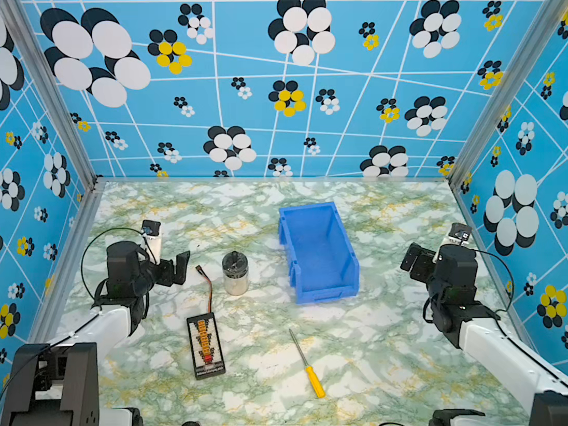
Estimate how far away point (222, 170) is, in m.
1.251
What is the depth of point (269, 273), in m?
1.013
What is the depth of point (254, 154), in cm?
120.0
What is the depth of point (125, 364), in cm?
86.3
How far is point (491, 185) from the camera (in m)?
1.076
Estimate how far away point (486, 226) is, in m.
1.108
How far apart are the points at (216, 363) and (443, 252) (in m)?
0.523
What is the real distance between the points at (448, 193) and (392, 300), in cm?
44.9
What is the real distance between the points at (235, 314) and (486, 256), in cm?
74.2
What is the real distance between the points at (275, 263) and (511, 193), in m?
0.647
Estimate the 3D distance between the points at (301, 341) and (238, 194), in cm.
49.3
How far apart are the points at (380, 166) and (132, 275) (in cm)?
86.4
